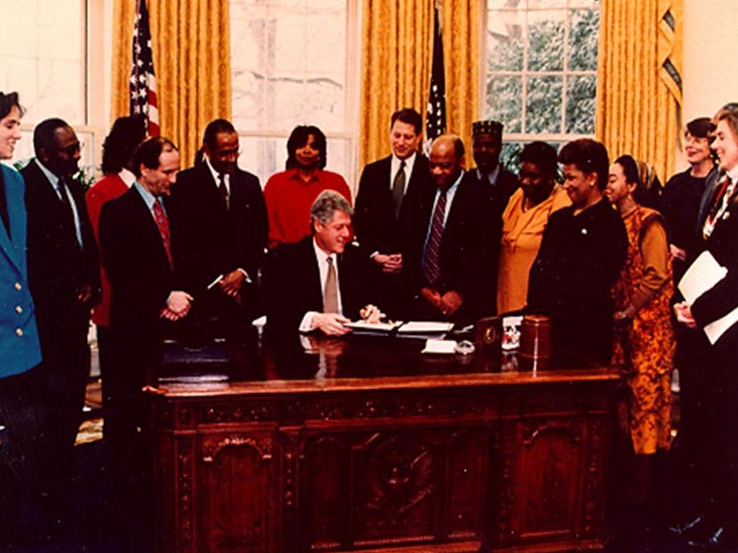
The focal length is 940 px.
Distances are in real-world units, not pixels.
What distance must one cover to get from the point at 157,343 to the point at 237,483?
3.62 feet

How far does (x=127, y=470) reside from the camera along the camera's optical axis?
450 centimetres

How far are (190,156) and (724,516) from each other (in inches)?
177

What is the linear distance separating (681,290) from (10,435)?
2763 millimetres

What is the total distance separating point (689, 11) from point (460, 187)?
136 inches

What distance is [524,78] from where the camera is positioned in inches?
305

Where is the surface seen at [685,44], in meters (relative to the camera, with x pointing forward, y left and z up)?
(7.31, -2.46, 1.80)

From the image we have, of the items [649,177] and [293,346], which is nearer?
[293,346]

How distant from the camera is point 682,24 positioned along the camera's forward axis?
7.25 m

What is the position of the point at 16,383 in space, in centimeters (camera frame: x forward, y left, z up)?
(353, 132, -40)

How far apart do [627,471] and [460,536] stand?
1324 millimetres

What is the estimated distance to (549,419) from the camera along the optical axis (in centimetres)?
355

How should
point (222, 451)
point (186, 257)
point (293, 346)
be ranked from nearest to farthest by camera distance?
point (222, 451)
point (293, 346)
point (186, 257)

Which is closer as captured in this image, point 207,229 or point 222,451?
point 222,451

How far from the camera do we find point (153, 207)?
4402 mm

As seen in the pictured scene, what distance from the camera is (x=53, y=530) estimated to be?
395 cm

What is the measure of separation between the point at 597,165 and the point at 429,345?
108 centimetres

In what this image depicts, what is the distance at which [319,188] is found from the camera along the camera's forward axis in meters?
5.50

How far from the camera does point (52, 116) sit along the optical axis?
689 centimetres

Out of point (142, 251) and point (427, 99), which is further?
point (427, 99)

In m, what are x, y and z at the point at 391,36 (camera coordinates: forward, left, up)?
(7.21, -0.17, 1.84)

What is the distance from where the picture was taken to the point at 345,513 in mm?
3415

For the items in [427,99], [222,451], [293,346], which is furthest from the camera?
[427,99]
